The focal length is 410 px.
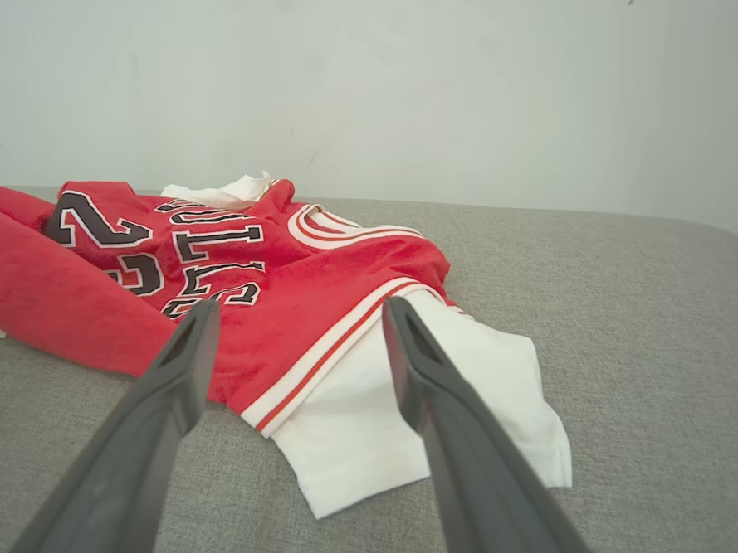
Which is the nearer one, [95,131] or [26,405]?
[26,405]

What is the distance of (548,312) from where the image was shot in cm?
28.8

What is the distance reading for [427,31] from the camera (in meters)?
0.55

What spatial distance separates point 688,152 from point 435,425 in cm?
70.5

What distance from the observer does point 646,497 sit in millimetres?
187

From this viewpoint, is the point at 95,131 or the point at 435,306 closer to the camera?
the point at 435,306

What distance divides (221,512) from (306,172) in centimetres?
55.8

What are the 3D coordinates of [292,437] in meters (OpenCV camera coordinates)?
(-0.037, 0.078, 0.190)

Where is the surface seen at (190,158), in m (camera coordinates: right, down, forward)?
(-0.294, -0.196, 0.649)

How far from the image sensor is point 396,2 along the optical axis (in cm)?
53.8

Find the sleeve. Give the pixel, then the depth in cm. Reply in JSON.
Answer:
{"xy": [382, 419], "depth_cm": 19.7}

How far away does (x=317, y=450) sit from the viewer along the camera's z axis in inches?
7.32

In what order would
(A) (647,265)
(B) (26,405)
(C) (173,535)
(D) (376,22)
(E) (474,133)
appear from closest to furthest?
1. (C) (173,535)
2. (B) (26,405)
3. (A) (647,265)
4. (D) (376,22)
5. (E) (474,133)

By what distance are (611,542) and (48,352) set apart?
30.7cm

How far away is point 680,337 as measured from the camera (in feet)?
0.92

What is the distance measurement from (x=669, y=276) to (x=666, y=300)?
0.05m

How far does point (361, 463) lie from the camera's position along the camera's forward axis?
185mm

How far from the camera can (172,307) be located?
0.26 meters

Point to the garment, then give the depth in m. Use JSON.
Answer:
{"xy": [248, 260], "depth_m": 0.289}
